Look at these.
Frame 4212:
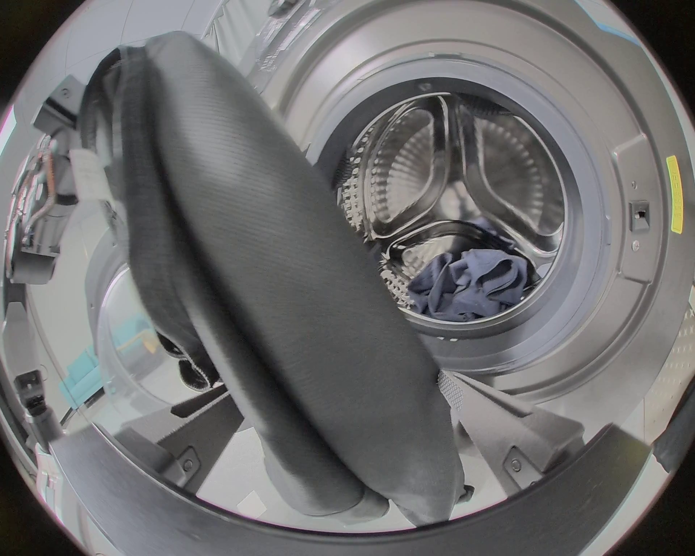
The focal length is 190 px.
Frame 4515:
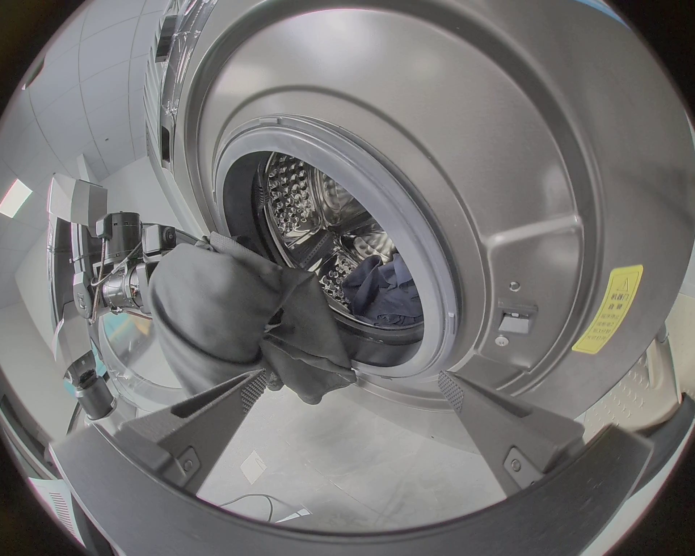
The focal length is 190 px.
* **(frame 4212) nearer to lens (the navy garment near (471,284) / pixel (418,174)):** The navy garment near (471,284).
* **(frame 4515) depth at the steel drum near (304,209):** 506 millimetres.
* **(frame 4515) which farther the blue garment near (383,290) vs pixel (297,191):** Pixel (297,191).
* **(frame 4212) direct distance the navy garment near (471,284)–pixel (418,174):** 266 millimetres.
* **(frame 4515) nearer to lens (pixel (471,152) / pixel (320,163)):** Pixel (471,152).
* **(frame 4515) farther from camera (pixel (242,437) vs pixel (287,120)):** Pixel (242,437).
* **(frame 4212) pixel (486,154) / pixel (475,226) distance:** 153 millimetres.
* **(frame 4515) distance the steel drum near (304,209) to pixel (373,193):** 470 millimetres.
